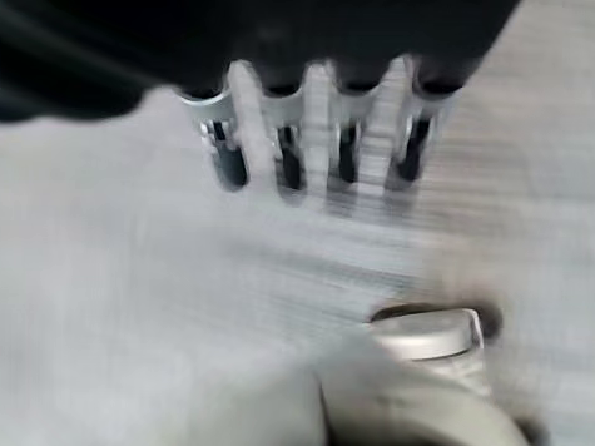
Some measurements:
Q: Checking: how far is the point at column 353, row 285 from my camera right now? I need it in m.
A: About 0.549m.
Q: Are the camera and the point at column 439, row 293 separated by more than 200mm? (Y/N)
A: Y.
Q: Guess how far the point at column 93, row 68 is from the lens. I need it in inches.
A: About 2.6in.
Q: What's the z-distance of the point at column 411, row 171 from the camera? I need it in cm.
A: About 17.9cm.
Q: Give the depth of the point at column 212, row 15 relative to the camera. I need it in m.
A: About 0.068m.
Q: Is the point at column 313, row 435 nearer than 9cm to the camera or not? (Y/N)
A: N.
